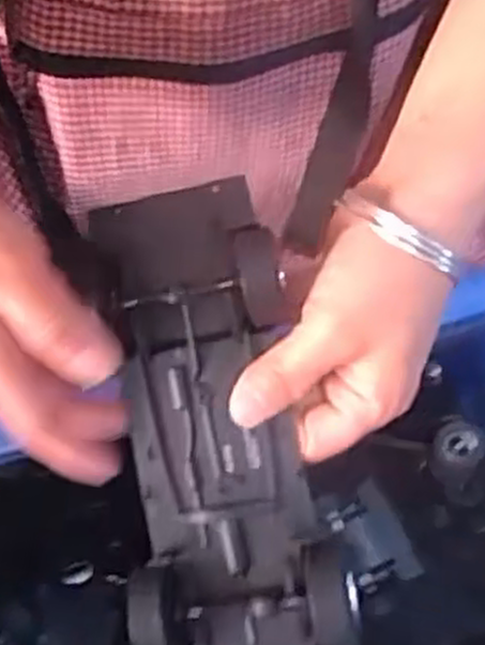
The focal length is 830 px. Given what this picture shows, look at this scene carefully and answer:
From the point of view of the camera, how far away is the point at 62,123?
0.42 metres

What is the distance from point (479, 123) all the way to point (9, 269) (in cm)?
18.6

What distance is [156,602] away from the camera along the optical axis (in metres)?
0.34

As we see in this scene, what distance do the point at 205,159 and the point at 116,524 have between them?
30.8 cm

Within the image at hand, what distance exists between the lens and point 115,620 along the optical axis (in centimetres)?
62.4

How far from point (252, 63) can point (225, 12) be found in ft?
0.12

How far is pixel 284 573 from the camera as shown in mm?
353

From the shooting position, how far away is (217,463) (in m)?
0.36

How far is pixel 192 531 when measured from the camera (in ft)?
1.17

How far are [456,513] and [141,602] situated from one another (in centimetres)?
42.7

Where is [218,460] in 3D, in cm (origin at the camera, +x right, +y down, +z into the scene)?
(-1.1, 5.7, 35.6)

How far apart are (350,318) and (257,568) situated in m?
0.11

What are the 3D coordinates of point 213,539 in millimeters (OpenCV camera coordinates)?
(-14, 89, 357)

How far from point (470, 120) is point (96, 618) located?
454 millimetres

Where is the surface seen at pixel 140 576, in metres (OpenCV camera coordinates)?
(-0.042, 0.102, 0.346)

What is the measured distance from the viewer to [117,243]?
358 millimetres

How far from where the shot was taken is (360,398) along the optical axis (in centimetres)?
34.0

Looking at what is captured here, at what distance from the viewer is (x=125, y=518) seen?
0.64m
